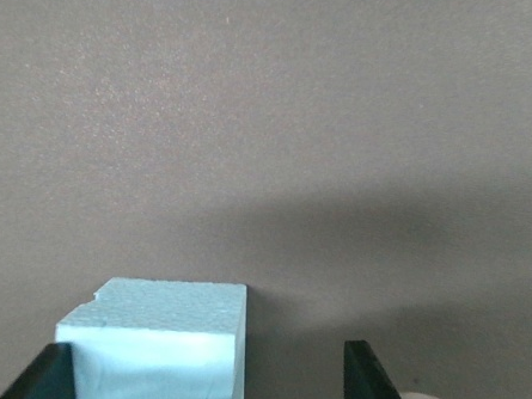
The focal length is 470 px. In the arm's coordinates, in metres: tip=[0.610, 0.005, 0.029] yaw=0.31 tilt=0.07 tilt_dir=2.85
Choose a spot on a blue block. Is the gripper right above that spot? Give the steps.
Blue block: pixel (159, 378)
Where the gripper would land: (211, 372)
Error right in the image ≈ -0.014 m
Error up in the image ≈ 0.006 m
Image right, in the arm's axes = (cos(yaw), sin(yaw)) = (cos(0.31), sin(0.31)) = (0.952, 0.305)
Image up, in the arm's axes = (-sin(yaw), cos(yaw)) = (-0.305, 0.952)
Move = error right * image right + error up * image up = -0.014 * (0.952, 0.305) + 0.006 * (-0.305, 0.952) = (-0.015, 0.001) m
New position = tip + move = (0.610, 0.005) + (-0.015, 0.001) = (0.595, 0.006) m
Distance to move = sqrt((-0.015)^2 + 0.001^2) = 0.015 m
Lined up (within 0.02 m)? 0.015 < 0.02, so yes
